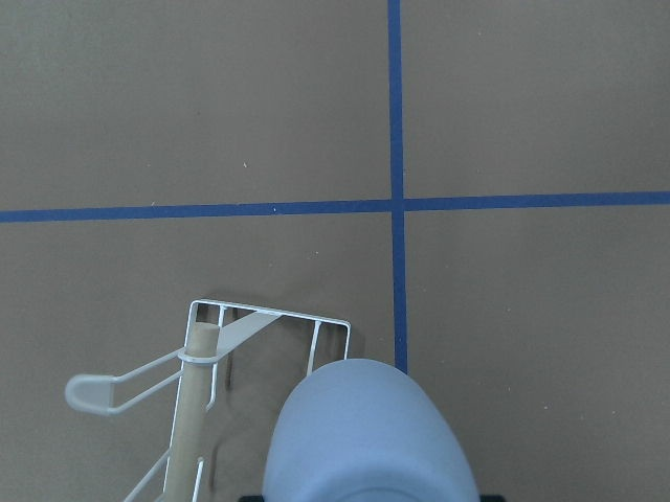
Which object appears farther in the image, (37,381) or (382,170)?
(37,381)

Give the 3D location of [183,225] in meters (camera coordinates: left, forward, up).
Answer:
(0.128, 0.412, 0.024)

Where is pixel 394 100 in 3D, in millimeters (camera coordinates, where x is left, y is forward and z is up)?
(-48, 393, 123)

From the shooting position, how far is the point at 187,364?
22.0 cm

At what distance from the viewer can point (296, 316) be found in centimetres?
39.4

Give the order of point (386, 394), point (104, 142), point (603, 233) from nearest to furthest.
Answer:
1. point (386, 394)
2. point (603, 233)
3. point (104, 142)

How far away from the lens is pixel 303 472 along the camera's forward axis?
0.147 meters

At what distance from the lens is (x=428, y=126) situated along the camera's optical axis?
15.36 inches

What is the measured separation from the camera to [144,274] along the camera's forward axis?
1.364ft

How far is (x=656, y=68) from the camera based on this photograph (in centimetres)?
37.2

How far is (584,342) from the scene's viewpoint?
0.381 meters

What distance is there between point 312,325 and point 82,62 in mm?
302

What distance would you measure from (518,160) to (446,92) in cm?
7.9

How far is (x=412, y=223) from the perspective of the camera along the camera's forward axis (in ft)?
1.289

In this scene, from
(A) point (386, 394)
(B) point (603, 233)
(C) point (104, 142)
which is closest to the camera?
(A) point (386, 394)

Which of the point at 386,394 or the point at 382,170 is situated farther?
the point at 382,170

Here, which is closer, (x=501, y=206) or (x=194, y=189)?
(x=501, y=206)

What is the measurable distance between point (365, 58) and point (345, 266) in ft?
0.558

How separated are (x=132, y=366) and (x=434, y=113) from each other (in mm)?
331

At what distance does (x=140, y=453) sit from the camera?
417 mm

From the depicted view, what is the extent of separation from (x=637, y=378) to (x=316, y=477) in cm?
33.8

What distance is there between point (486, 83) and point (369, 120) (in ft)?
0.317

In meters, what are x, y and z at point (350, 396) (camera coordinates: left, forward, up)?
(-0.006, 0.177, -0.053)
